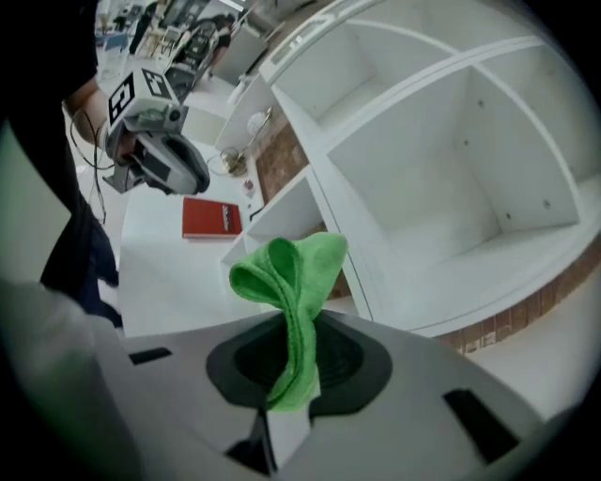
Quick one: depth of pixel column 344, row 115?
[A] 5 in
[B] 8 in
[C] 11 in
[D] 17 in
[D]
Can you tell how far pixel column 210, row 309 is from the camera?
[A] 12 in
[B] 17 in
[B]
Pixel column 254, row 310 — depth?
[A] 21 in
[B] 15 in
[A]
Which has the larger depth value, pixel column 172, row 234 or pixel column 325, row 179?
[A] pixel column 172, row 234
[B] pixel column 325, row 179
[A]
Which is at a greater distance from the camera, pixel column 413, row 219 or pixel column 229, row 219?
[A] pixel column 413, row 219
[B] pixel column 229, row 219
[B]
